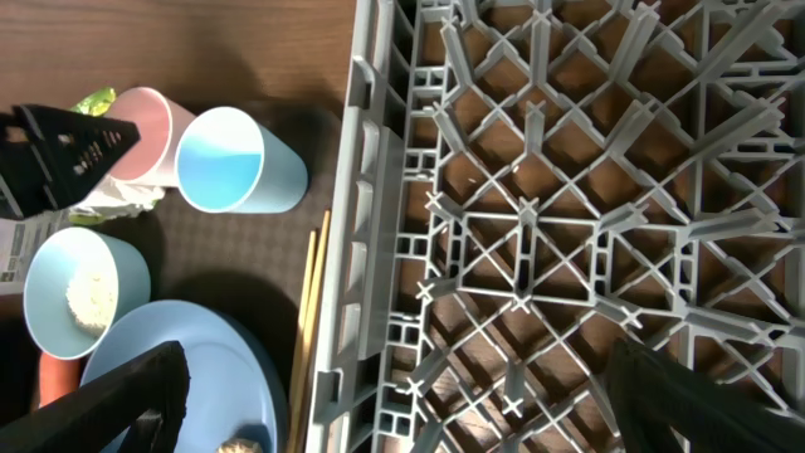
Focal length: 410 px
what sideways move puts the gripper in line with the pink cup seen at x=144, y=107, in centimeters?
Estimate: 20.4 centimeters to the left.
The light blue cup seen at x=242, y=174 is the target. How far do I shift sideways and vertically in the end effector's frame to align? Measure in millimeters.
Move the gripper 134 millimeters to the left and 33 millimeters down.
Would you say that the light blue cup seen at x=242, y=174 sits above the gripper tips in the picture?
Yes.
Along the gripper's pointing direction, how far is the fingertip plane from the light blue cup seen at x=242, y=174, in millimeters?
258 millimeters.
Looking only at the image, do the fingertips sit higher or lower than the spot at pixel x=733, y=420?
In the image, the fingertips appear higher than the spot at pixel x=733, y=420.
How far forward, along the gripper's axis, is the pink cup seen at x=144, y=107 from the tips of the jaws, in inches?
10.1 inches.
